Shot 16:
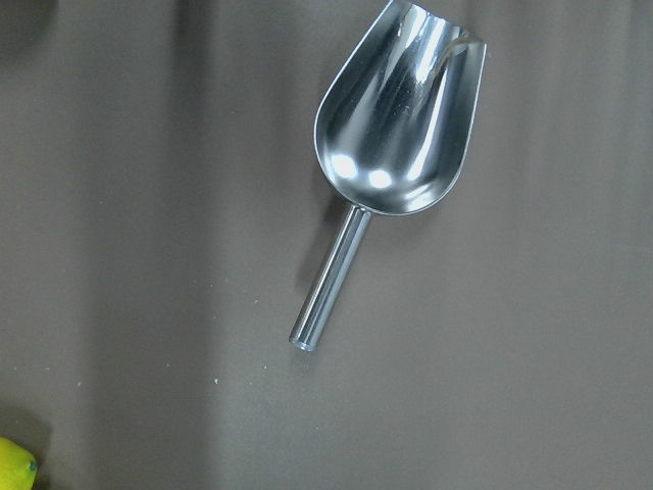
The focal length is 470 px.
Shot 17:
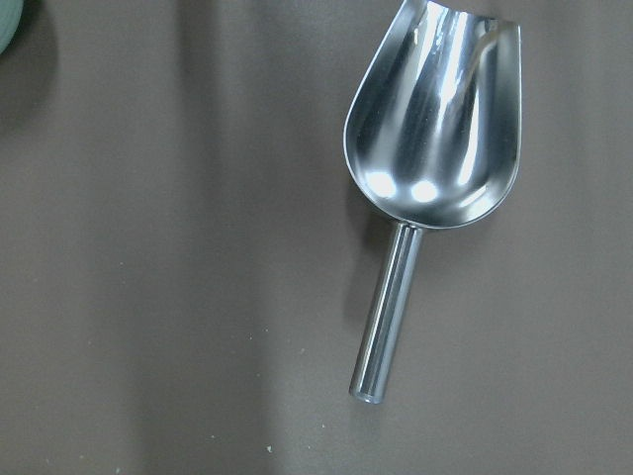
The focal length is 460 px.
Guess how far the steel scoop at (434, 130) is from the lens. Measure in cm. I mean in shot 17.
26.3
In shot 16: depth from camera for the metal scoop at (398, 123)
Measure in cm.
30.4
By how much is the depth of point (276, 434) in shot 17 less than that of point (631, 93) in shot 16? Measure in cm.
4.7
